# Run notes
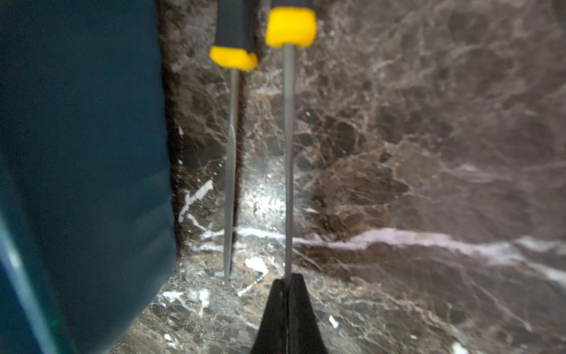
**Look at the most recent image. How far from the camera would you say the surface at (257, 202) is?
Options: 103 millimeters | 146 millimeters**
103 millimeters

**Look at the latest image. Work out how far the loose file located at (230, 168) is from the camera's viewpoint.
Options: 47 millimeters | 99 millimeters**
99 millimeters

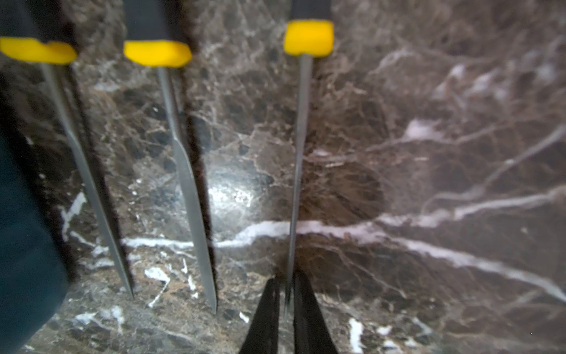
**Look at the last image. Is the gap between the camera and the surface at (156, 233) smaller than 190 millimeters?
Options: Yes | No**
Yes

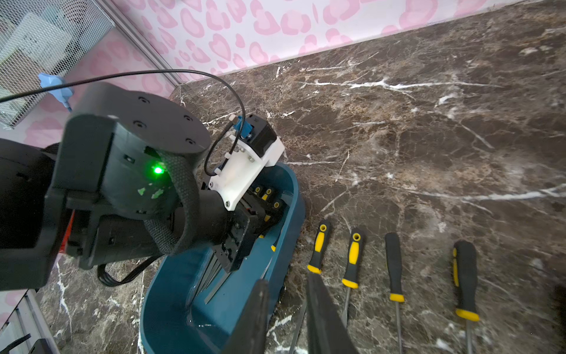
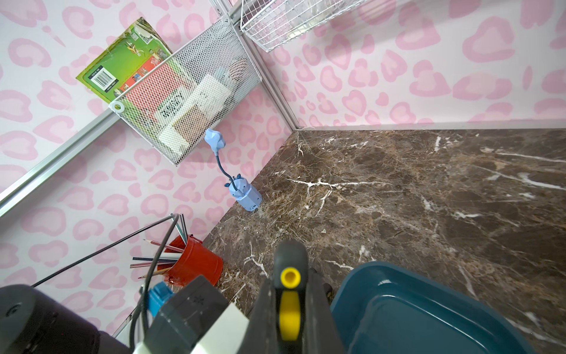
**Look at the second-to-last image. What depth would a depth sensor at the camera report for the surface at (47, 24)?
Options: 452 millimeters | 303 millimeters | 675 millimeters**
452 millimeters

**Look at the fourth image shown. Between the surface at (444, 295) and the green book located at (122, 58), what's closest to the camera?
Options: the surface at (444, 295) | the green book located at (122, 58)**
the surface at (444, 295)

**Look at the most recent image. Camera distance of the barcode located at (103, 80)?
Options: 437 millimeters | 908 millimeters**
437 millimeters

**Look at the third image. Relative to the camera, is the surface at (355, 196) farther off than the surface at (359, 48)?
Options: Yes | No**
No

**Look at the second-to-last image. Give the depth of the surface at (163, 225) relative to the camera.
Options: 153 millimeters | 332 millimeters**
153 millimeters

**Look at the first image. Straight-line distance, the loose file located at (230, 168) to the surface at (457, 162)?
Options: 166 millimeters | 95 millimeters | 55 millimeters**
95 millimeters

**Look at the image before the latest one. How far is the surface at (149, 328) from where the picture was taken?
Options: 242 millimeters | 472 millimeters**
242 millimeters

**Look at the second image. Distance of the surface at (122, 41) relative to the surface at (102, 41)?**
7 millimeters.

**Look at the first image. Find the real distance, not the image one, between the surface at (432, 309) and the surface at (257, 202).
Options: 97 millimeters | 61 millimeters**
97 millimeters

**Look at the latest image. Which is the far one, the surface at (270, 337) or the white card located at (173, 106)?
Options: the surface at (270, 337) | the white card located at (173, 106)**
the white card located at (173, 106)

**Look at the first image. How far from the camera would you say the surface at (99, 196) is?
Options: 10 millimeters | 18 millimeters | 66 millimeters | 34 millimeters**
66 millimeters

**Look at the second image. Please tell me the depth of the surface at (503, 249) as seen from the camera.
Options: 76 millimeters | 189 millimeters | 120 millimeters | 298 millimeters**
76 millimeters

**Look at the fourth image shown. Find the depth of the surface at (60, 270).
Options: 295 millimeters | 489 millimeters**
489 millimeters

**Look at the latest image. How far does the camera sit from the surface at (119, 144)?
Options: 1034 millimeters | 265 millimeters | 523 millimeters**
523 millimeters

